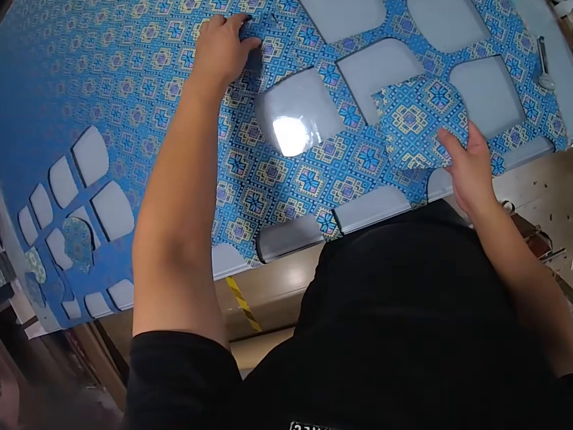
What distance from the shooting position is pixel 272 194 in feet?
1.70

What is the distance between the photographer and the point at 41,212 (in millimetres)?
709

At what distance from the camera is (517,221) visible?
113.1 cm

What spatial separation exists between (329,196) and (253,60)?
26.3 centimetres

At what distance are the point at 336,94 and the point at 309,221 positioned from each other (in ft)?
0.70

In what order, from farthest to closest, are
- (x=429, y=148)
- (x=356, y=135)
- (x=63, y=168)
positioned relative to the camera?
(x=63, y=168)
(x=356, y=135)
(x=429, y=148)

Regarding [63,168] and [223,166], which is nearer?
[223,166]

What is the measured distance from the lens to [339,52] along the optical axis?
1.415 ft

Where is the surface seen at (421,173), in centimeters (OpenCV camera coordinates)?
(21.3, -6.7, 44.6)

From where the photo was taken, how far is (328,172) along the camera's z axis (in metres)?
0.49

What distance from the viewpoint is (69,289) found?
2.471ft

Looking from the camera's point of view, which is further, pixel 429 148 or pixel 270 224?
pixel 270 224

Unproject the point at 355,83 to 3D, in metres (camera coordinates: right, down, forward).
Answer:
(0.111, -0.211, 0.449)

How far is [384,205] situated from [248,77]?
0.31 m

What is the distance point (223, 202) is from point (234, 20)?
12.45 inches

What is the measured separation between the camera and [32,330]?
0.98m

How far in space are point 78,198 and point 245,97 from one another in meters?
0.50

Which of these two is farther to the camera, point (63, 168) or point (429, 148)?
point (63, 168)

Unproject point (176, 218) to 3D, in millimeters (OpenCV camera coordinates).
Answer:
(-111, 3, 296)

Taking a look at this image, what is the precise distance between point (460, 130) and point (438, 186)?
109 millimetres

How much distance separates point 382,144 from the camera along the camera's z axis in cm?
45.2

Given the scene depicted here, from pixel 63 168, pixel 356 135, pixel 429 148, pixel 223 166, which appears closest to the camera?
pixel 429 148

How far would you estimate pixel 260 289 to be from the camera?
5.424 feet
